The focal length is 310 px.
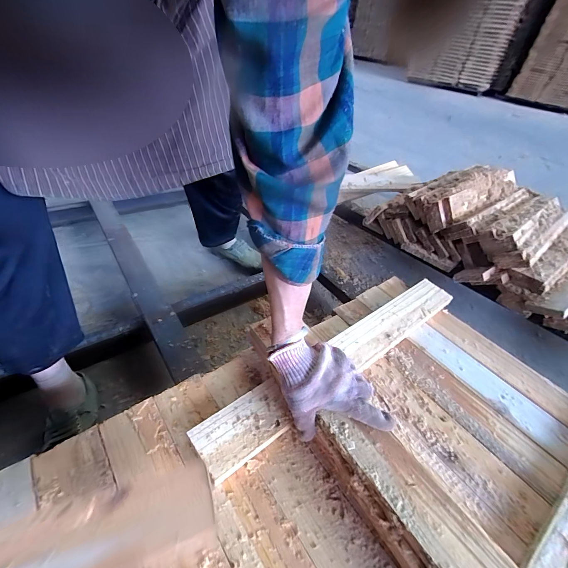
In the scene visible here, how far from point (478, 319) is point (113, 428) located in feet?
3.28

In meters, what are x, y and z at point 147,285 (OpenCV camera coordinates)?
(-0.332, 0.004, 0.747)

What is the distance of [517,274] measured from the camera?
731 millimetres

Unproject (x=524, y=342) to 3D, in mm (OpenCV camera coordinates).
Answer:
(709, 171, 905)

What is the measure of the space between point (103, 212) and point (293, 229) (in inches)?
35.58

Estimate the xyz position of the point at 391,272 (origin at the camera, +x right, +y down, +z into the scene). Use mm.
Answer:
(371, -39, 1054)

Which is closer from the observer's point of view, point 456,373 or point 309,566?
point 309,566

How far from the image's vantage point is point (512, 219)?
78.1cm

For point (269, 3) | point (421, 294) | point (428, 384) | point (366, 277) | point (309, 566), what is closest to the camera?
point (269, 3)

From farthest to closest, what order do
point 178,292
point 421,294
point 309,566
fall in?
point 178,292, point 421,294, point 309,566

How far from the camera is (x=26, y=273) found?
1.415 ft

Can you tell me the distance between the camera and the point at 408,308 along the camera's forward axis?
0.62 m

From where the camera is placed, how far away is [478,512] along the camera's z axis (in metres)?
0.38

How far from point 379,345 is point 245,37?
47.6 cm

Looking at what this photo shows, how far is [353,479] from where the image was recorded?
353mm

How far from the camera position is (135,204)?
132.9cm

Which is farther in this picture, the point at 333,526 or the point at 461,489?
the point at 461,489

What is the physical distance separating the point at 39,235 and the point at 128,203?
956 millimetres

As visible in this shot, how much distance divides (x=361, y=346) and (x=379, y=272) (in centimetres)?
56.7

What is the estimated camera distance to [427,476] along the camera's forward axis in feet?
1.15

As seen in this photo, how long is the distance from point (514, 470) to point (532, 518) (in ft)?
0.18

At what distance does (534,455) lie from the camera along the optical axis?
441mm
